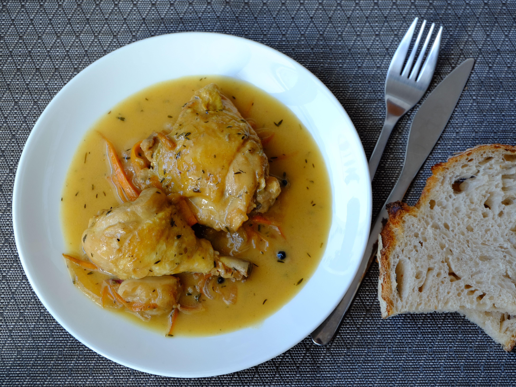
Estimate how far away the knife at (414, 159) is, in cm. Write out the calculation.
Edge pixels: (461, 63), (313, 341)
Actual size across the view: about 20.9 cm
Apparent size = sqrt((461 - 313)^2 + (341 - 63)^2) = 315 px
Focal length: about 930 px
Depth = focal length * actual size / apparent size = 930 * 20.9 / 315 = 61.7 cm
